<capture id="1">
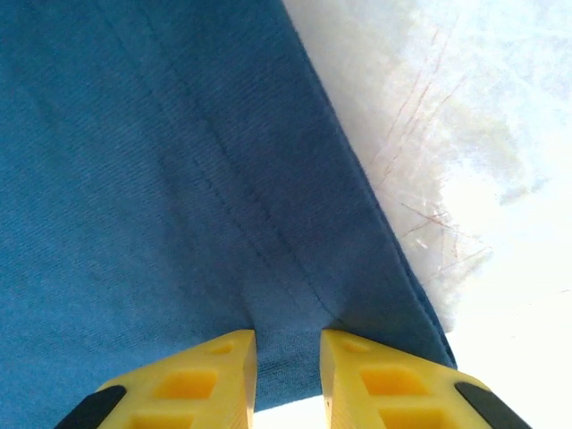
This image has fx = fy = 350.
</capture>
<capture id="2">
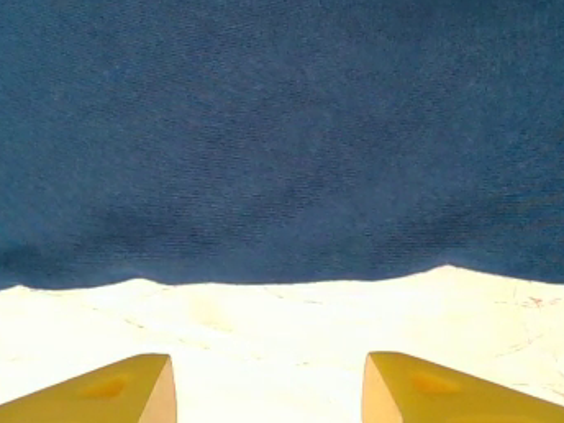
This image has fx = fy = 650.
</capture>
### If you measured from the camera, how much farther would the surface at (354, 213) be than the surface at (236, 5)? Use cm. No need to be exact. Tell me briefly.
That's about 2 centimetres.

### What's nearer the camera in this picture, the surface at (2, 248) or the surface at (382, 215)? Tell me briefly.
The surface at (382, 215) is nearer.

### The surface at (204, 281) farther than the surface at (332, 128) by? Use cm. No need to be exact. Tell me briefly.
By about 4 centimetres.

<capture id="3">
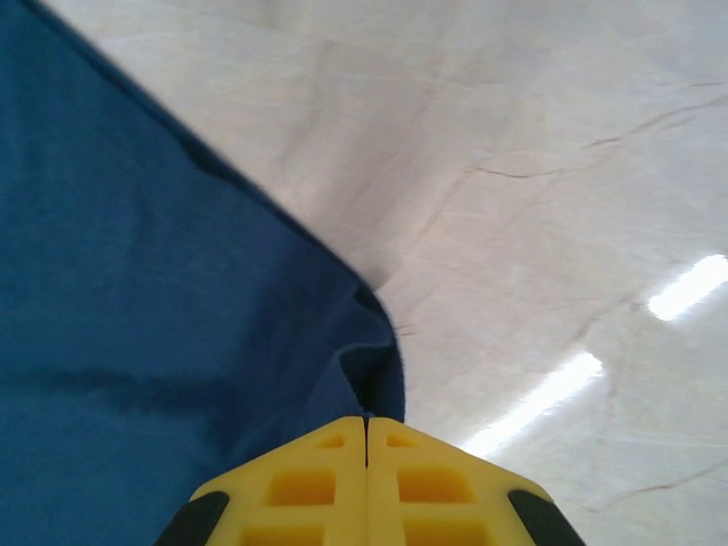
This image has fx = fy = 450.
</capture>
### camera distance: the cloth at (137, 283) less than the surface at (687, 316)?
nope

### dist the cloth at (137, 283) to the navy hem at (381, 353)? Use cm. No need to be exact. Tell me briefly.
Around 11 centimetres, point to point.

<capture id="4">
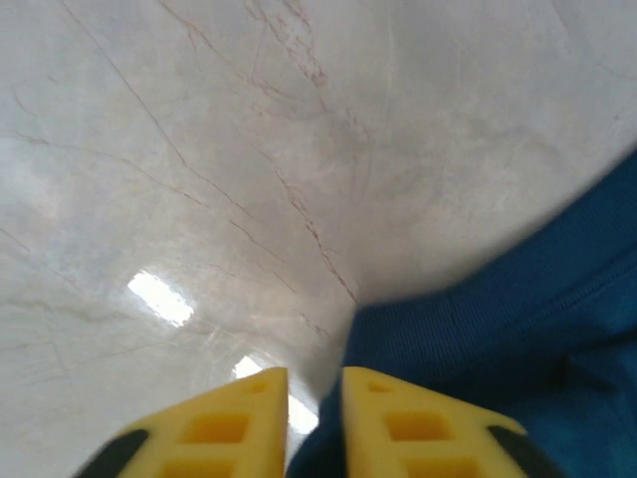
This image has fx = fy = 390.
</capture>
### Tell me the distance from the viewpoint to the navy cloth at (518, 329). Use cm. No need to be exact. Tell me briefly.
Maybe 10 centimetres.

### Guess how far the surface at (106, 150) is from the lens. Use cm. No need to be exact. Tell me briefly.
Depth: 10 centimetres.

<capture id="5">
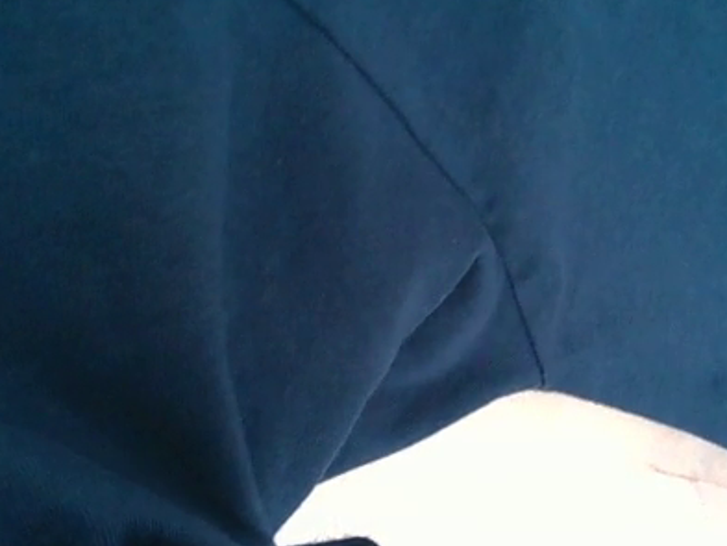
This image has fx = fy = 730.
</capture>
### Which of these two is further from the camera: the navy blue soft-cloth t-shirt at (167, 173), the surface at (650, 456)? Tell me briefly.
The surface at (650, 456) lies farther out.

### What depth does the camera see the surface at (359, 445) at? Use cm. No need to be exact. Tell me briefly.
About 16 centimetres.

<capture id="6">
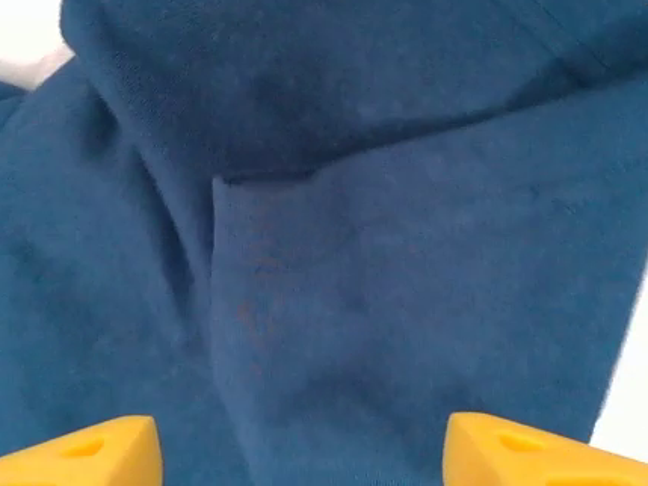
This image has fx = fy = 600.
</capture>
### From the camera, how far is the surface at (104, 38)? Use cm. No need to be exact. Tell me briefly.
Approximately 16 centimetres.

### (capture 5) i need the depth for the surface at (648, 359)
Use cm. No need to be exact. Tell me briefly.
Somewhere near 19 centimetres.

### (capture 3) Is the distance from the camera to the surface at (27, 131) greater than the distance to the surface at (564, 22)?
yep

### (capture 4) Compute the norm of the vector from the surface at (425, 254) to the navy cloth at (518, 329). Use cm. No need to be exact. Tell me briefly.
roughly 3 centimetres

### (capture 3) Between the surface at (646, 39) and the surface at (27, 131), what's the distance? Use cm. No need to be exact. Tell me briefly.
The distance is about 23 centimetres.

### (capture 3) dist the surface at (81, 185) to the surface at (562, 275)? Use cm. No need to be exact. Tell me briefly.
They're about 20 centimetres apart.

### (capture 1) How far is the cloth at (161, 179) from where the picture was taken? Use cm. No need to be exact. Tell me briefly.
Maybe 7 centimetres.

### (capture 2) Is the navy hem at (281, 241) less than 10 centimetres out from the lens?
nope

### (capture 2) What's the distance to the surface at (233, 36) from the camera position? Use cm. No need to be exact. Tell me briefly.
15 centimetres.

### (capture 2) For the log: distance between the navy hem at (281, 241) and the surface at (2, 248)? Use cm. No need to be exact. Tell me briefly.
Approximately 10 centimetres.

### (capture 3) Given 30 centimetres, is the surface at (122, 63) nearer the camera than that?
yep

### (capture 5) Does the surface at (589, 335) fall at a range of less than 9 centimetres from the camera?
nope

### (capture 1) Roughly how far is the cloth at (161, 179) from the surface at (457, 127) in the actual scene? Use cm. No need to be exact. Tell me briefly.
About 6 centimetres.

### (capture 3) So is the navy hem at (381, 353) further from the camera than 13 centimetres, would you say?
yep

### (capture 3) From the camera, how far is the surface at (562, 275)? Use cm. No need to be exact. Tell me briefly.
Close to 15 centimetres.

